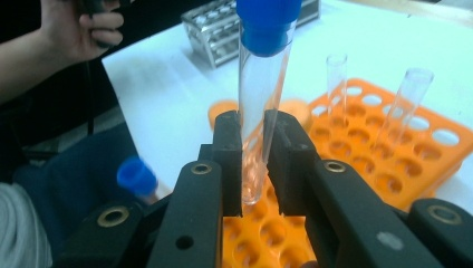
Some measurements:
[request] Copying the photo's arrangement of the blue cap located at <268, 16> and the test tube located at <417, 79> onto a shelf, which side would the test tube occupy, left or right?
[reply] right
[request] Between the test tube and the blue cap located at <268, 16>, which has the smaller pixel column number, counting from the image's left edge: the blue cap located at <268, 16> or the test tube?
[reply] the blue cap
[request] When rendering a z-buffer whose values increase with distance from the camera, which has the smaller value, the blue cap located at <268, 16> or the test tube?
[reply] the blue cap
